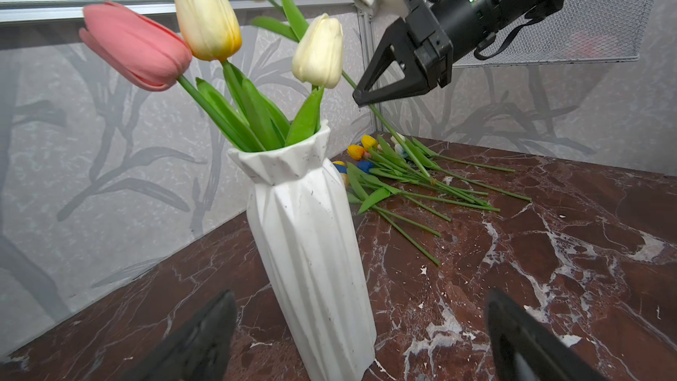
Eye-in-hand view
Treated as a south-up map, would the cream tulip located at (209, 26) lie to the north of the white faceted vase?

no

As a shutter curtain closes across the frame starting from the left, which is hidden last, the pink artificial tulip located at (141, 48) or the white faceted vase?

the white faceted vase

Which side of the pink artificial tulip located at (141, 48) do I nudge, right or left, so it ends up farther from the middle of the image?

right

Relative to the cream tulip located at (209, 26), is a rightward gripper move in the camera view a move away from or toward it?

away from

